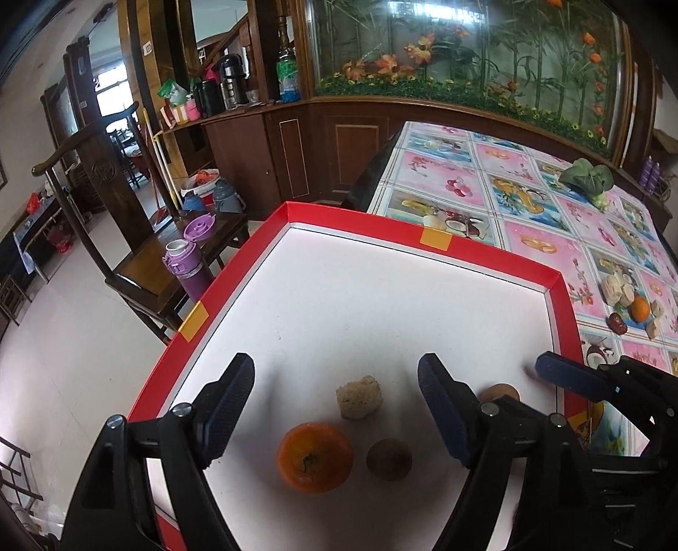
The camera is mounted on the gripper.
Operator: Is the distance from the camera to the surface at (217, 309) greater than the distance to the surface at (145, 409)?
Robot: Yes.
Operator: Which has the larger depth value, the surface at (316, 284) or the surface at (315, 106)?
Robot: The surface at (315, 106).
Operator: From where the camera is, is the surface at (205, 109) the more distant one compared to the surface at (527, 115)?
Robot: Yes.
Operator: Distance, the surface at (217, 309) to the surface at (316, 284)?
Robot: 7.4cm.
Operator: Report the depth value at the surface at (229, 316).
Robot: 17.3cm.
